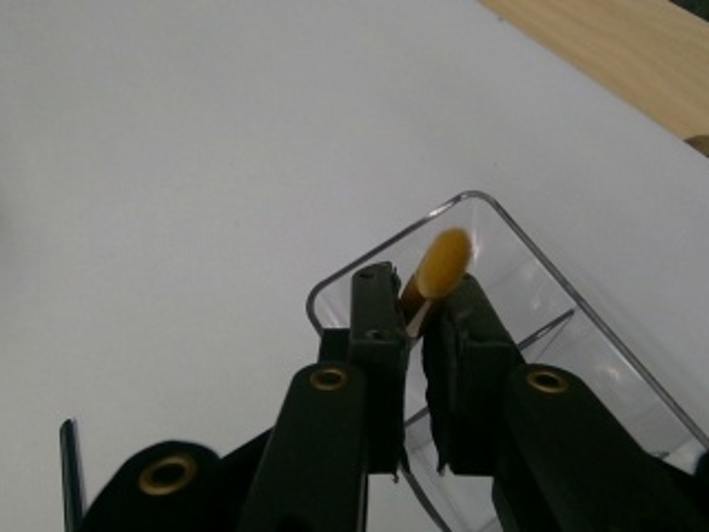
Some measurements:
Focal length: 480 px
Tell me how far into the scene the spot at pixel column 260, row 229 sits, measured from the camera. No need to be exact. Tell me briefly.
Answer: Approximately 10 inches.
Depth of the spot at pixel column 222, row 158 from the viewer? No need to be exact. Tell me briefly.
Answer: About 11 inches from the camera.
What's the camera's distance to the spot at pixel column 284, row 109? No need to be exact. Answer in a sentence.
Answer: I'd say 12 inches.
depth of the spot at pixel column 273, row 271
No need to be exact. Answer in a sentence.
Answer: It's about 10 inches away.
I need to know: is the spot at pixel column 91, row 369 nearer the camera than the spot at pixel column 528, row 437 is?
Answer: no
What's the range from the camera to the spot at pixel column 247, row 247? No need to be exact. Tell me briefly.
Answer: Roughly 10 inches.
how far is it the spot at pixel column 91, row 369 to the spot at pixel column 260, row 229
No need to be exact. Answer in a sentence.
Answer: They're about 4 inches apart.
